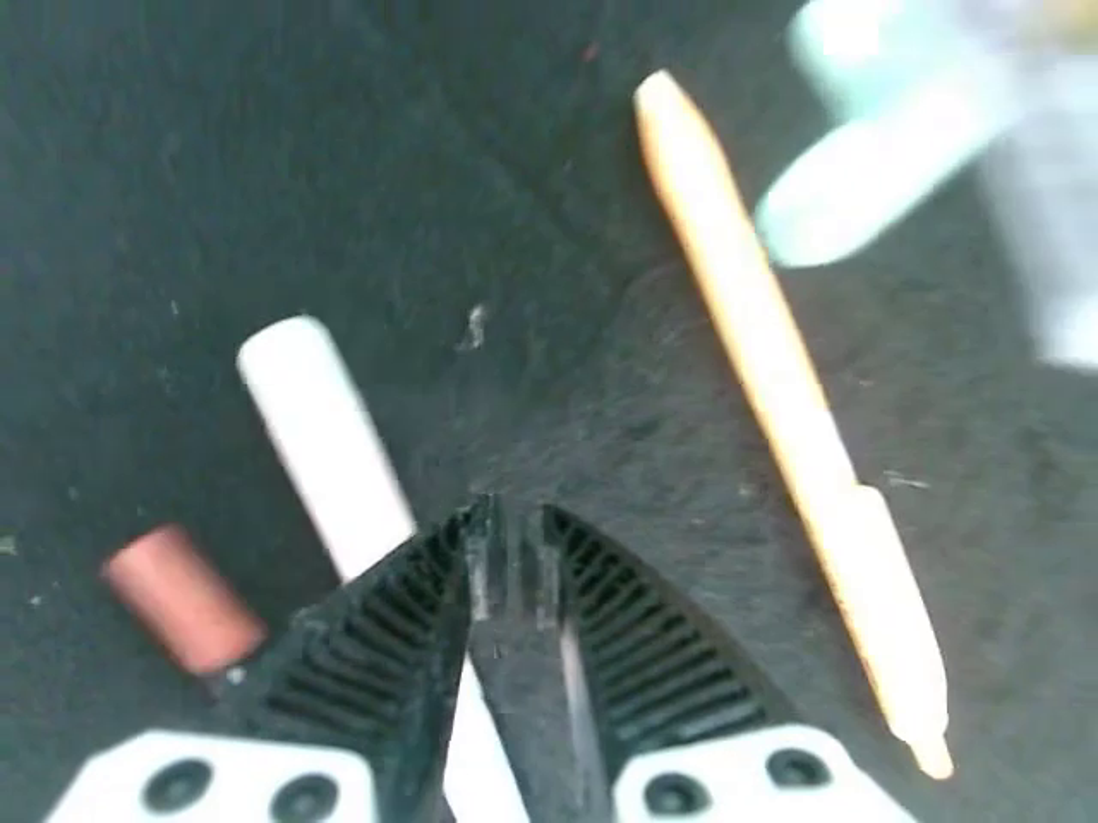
Operator: How long is the orange pen at <791, 395>, as best you can tell (m)? Return JSON.
Robot: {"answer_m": 0.162}
Operator: Give the 3D distance separating the orange pen at <791, 395> and the white pen at <326, 448>. (in m) Return JSON.
Robot: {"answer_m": 0.094}
Operator: the orange pen at <791, 395> how wide
(in m) Return JSON.
Robot: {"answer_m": 0.015}
